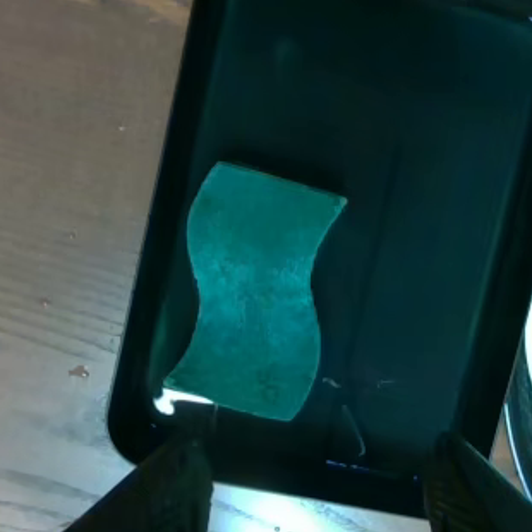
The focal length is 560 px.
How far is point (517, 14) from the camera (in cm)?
29.1
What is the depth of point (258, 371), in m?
0.271
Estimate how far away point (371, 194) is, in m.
0.298
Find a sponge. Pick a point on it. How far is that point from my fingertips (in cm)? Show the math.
Where the fingertips would meet: at (312, 458), depth ≈ 9.5 cm
Sponge: at (259, 311), depth ≈ 27.1 cm
Ahead = object depth - fingertip depth = 27.1 - 9.5 = 17.6 cm
Right of the fingertips ≈ -2.7 cm
Down from the fingertips ≈ -0.9 cm
Distance = sqrt(ahead^2 + right^2 + down^2) = sqrt(17.6^2 + (-2.7)^2 + (-0.9)^2) = 17.8 cm
